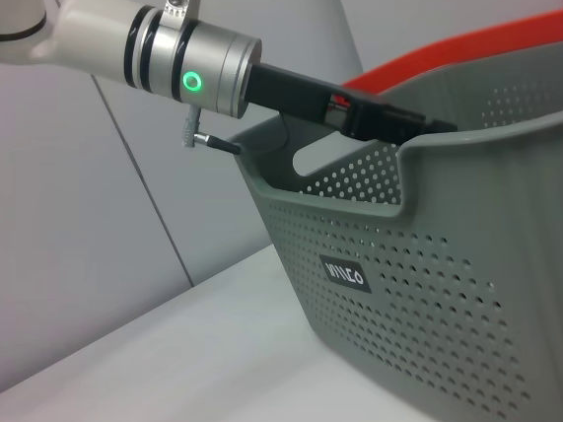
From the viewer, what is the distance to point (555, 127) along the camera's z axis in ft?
0.689

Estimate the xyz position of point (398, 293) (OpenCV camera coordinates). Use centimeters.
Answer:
(6.7, 4.7, 34.1)

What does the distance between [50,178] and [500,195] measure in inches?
24.28

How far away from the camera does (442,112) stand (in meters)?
0.588

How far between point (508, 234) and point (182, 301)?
577 mm

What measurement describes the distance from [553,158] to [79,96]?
0.631m

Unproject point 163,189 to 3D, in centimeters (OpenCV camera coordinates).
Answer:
(-15.7, -2.8, 79.1)

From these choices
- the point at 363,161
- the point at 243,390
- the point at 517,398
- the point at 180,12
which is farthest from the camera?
the point at 363,161

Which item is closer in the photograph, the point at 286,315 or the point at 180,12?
the point at 180,12

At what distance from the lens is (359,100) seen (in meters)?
0.383

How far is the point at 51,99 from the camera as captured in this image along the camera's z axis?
2.363 ft

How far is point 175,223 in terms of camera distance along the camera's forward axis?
2.635 ft

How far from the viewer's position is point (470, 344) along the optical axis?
0.996 feet

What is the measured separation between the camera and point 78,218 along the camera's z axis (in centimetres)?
75.1

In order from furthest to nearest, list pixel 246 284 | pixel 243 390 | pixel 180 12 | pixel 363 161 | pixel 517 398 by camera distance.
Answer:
pixel 246 284
pixel 363 161
pixel 243 390
pixel 180 12
pixel 517 398

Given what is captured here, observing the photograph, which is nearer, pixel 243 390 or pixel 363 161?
pixel 243 390

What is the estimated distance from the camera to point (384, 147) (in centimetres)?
59.1

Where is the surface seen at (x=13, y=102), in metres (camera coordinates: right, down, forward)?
(-0.314, -0.128, 0.703)

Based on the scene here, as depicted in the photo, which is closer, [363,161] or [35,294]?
[363,161]

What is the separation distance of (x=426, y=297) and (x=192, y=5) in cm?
23.9

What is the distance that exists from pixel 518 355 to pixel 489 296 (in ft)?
0.103

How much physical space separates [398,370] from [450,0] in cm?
40.9

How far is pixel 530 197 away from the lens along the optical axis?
229mm
